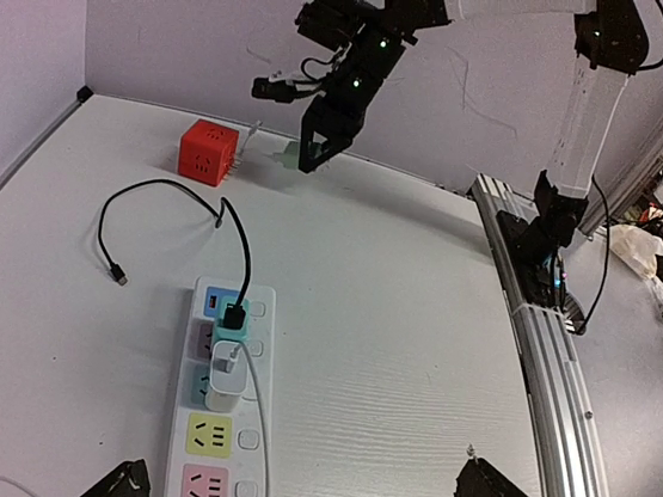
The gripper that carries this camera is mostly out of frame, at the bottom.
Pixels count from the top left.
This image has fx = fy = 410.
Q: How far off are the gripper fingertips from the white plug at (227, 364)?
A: 0.200 meters
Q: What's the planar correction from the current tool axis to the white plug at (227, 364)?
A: 0.055 meters to the left, then 0.089 meters down
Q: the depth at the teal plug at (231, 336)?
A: 0.300 meters
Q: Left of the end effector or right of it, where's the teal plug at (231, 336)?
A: Left
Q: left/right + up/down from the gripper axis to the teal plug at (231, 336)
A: 0.054 meters to the left, then 0.079 meters down
